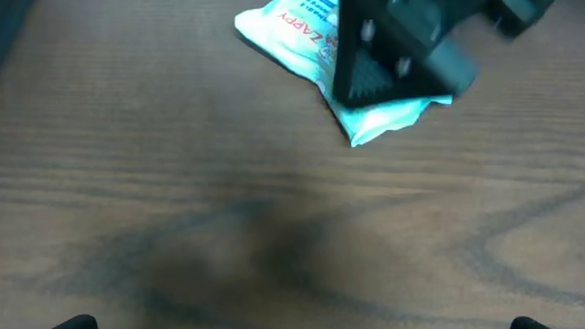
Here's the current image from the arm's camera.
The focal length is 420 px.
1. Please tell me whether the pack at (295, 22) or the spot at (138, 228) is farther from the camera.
the pack at (295, 22)
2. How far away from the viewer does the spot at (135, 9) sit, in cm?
28.3 cm
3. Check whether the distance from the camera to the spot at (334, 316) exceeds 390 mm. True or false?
false
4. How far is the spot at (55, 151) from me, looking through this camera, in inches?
9.1 in
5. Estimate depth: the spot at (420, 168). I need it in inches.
10.1 in
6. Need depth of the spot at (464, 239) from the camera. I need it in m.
0.239 m
